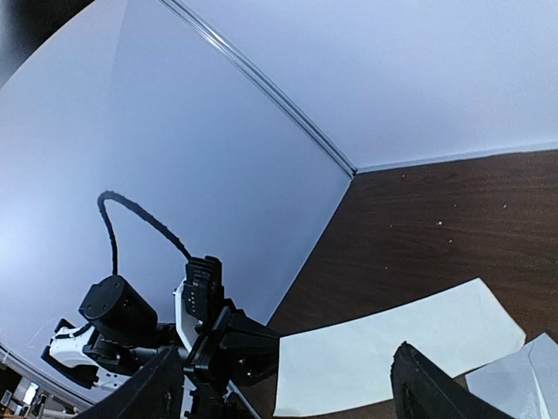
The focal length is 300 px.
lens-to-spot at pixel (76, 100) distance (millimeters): 562
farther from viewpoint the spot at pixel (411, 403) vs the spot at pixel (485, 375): spot at pixel (485, 375)
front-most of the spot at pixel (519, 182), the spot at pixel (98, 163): spot at pixel (519, 182)
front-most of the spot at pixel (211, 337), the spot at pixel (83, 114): spot at pixel (211, 337)
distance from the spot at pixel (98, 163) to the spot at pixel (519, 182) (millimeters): 890
